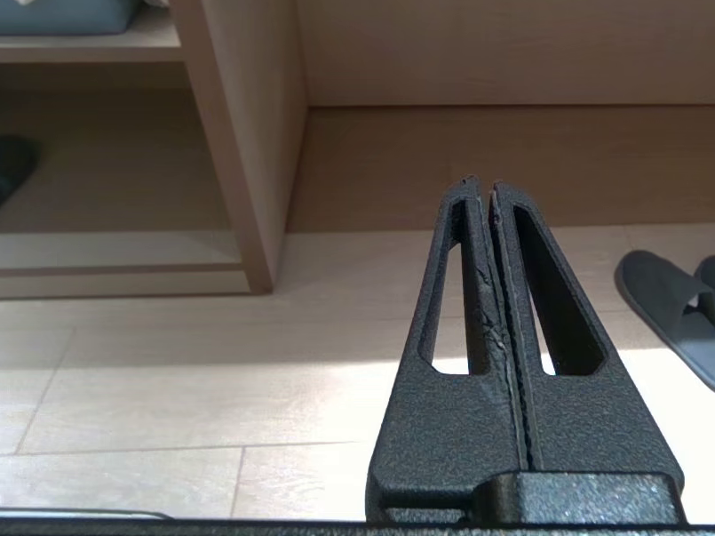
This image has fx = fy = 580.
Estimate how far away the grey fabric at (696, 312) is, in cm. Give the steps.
Actual size ≈ 10.5 cm
Opposite edges: (666, 342), (714, 296)
Size in the image = sqrt((714 - 666)^2 + (342 - 296)^2) = 66 px
Depth = focal length * actual size / size in the image = 580 * 10.5 / 66 = 92.3 cm
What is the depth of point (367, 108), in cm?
129.0
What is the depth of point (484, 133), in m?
1.24
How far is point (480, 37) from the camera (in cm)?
119.7
